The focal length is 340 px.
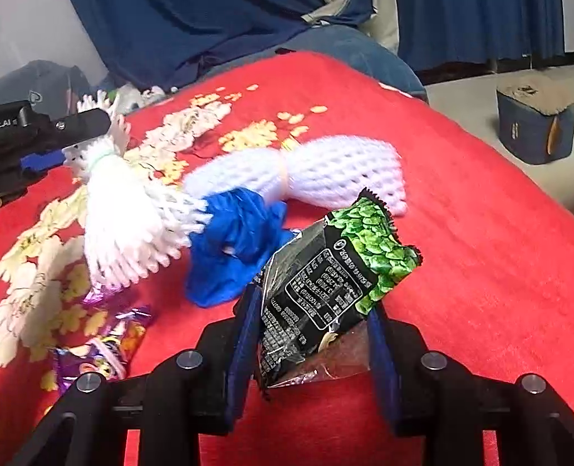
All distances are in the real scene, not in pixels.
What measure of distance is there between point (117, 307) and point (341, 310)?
0.184m

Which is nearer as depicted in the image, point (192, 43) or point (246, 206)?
point (246, 206)

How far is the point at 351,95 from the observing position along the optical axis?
0.369m

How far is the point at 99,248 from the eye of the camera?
141 mm

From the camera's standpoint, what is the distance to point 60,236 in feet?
1.082

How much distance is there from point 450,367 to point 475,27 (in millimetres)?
1995

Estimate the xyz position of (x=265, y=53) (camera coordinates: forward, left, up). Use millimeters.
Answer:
(1235, 97, 719)

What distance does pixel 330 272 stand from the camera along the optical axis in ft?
0.356

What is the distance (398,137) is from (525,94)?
3.459ft

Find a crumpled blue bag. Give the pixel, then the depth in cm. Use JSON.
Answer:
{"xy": [237, 240], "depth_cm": 18.6}

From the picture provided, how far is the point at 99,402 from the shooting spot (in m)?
0.061

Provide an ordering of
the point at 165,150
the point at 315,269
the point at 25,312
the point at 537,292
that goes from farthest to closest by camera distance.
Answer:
the point at 165,150
the point at 25,312
the point at 537,292
the point at 315,269

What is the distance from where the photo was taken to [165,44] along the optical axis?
1344 mm

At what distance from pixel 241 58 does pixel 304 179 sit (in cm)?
131.4

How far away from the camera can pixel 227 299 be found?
19.6 cm

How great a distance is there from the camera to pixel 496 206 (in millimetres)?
188

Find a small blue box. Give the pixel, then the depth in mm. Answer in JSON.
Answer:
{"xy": [537, 118], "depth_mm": 865}

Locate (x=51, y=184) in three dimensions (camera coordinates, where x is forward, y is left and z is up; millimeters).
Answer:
(502, 425, 79)

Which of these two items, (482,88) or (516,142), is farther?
(482,88)
